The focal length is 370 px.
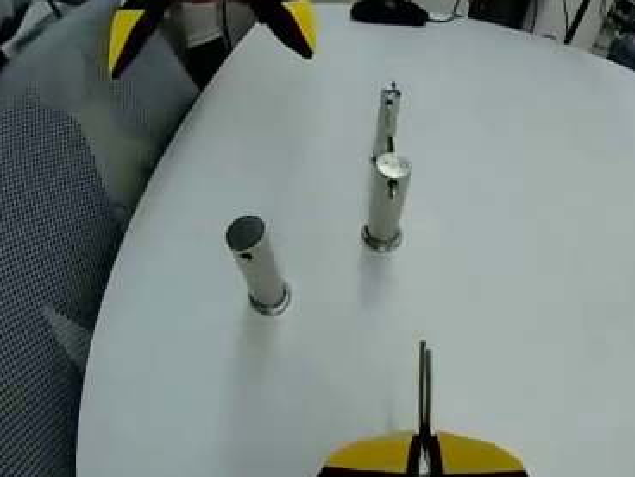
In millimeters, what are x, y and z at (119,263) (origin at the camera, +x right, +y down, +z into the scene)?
(-147, 14, 241)

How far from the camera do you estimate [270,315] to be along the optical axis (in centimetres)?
21.1

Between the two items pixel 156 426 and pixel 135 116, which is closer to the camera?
pixel 156 426

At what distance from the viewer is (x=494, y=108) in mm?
329

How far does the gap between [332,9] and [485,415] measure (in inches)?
22.21

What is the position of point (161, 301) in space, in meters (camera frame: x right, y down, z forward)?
(-0.104, 0.037, 0.221)

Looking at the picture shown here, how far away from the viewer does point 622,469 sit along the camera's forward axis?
0.425 ft

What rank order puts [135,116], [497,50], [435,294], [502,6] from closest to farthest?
[435,294] < [135,116] < [497,50] < [502,6]

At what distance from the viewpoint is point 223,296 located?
0.221 meters

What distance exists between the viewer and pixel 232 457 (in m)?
0.165

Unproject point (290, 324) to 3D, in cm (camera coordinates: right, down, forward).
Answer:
(-1.6, 4.8, 20.7)

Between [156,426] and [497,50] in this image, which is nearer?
[156,426]

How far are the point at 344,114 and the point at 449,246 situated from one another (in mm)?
160

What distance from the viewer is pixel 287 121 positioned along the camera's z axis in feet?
1.037

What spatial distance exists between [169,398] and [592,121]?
487mm

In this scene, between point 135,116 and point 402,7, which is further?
point 402,7

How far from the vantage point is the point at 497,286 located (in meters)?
0.212

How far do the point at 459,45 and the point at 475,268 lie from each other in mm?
352

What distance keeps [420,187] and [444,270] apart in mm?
72

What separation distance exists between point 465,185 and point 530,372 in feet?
0.489

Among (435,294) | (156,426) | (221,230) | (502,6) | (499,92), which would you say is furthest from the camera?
(502,6)

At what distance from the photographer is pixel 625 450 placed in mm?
136

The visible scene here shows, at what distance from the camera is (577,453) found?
0.143m
